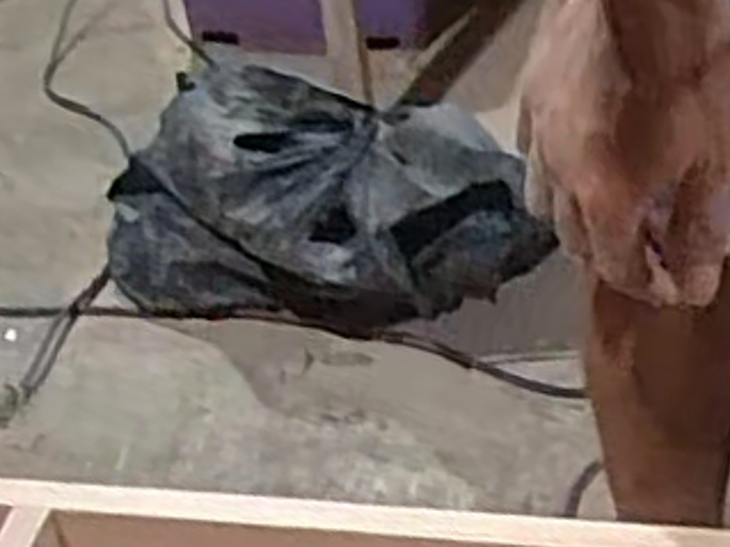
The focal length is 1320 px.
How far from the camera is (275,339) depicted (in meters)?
1.233

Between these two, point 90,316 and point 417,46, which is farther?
point 417,46

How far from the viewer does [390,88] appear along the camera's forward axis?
5.493 feet

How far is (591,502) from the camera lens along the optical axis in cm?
105.9

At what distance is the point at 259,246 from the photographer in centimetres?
114.9

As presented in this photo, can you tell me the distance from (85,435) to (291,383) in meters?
0.190

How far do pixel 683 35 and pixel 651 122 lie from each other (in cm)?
3.7

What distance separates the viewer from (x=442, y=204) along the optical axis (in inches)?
43.86

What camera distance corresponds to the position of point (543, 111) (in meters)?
0.593

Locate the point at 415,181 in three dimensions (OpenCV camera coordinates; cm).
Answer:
(4.3, -7.9, 114.5)

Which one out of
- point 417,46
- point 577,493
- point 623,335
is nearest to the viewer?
point 623,335

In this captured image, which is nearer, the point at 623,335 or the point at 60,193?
the point at 623,335

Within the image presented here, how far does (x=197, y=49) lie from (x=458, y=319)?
2.399 ft

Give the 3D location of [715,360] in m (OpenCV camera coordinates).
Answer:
(0.190, 0.047, 0.731)

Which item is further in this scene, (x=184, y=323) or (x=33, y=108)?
(x=33, y=108)

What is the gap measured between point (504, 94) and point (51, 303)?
0.685m

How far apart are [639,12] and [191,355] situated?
2.505 ft

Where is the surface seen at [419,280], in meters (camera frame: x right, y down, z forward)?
(0.044, 0.006, 1.080)

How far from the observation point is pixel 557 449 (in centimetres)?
111.1

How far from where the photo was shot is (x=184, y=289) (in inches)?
48.55

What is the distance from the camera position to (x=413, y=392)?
3.911 feet

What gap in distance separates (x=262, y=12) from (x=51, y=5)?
0.363 meters

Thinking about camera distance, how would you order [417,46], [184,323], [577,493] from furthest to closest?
[417,46] → [184,323] → [577,493]
